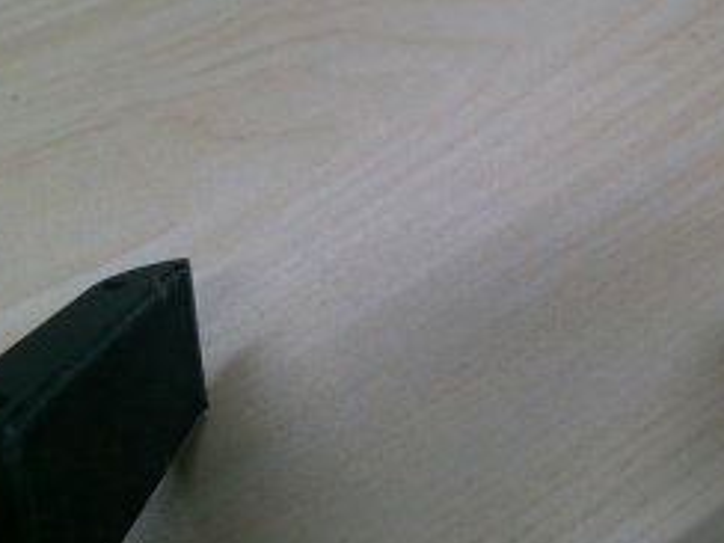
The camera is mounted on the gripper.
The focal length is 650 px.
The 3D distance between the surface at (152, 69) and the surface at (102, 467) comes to 9.1 centimetres.
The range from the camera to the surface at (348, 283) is 11.1 centimetres.
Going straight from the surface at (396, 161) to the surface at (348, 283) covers 2.6 centimetres.
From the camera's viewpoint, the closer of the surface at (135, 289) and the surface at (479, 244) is the surface at (135, 289).
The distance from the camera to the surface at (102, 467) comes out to 7.2 centimetres.
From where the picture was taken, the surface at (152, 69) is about 13.7 centimetres away.
